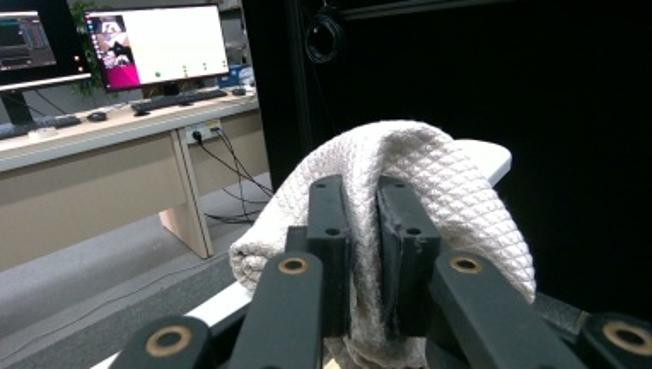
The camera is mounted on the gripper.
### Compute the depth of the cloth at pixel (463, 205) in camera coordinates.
0.10m.

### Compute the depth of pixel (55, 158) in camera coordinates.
1.30m.

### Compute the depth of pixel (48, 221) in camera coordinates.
1.36m.

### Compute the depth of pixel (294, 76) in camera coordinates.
1.51m.

